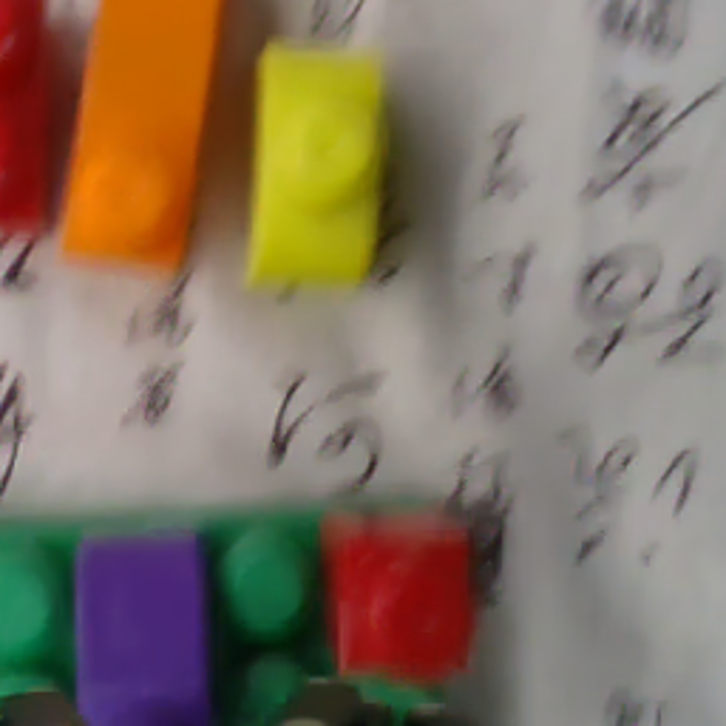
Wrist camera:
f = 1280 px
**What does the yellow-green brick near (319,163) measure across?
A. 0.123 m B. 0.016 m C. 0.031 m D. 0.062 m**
C. 0.031 m

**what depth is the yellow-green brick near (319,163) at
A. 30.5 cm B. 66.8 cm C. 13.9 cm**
A. 30.5 cm

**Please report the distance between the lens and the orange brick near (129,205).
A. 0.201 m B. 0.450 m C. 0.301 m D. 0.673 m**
C. 0.301 m

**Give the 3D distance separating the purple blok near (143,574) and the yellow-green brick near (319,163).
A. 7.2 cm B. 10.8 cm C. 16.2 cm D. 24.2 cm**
B. 10.8 cm

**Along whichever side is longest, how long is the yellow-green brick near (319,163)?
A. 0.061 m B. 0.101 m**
A. 0.061 m

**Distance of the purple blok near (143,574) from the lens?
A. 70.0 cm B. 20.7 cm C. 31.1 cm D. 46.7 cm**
C. 31.1 cm

